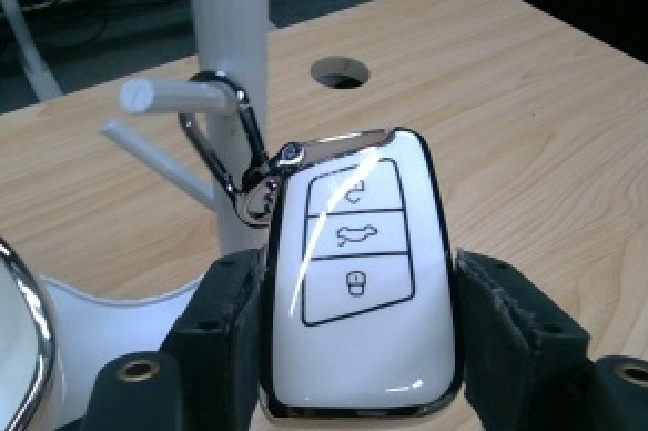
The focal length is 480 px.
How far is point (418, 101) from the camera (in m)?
0.380
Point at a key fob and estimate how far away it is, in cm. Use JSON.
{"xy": [360, 361], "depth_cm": 9.4}
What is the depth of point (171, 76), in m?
0.380
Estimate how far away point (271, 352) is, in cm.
9.6
